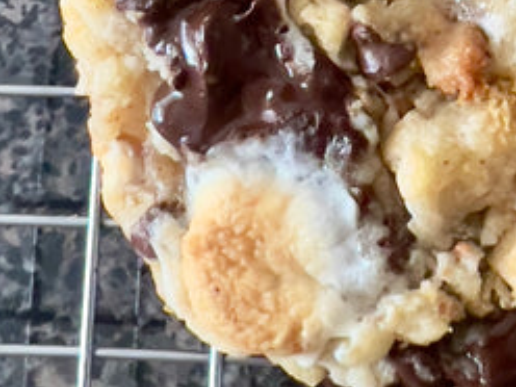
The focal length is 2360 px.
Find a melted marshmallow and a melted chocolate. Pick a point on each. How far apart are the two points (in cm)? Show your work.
Melted marshmallow: at (308, 213), depth ≈ 25.8 cm
Melted chocolate: at (225, 13), depth ≈ 26.0 cm
Gap across the image ≈ 2.4 cm
Depth gap = 26.0 - 25.8 = 0.2 cm
Straight-line distance = √(gap across the image² + depth gap²) = √(2.4² + 0.2²) = 2.4 cm
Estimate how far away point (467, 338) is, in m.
0.261
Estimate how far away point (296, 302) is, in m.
0.258
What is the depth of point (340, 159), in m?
0.258
